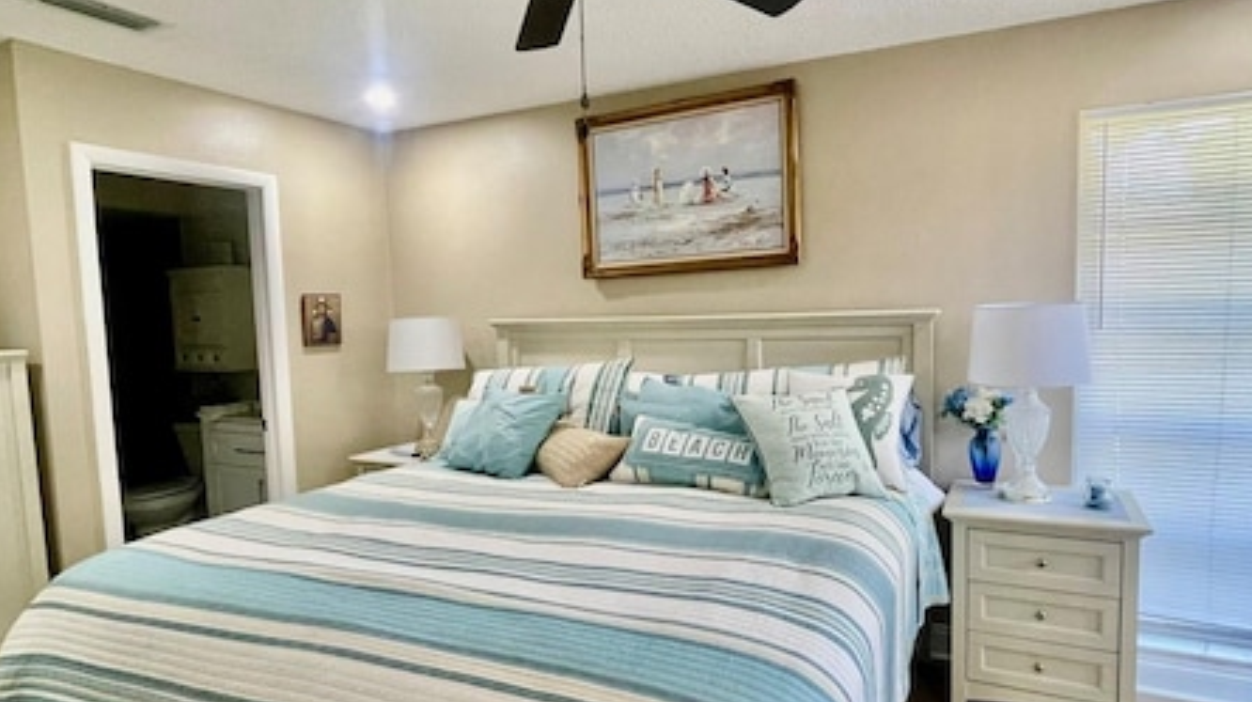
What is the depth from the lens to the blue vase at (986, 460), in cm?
277.3
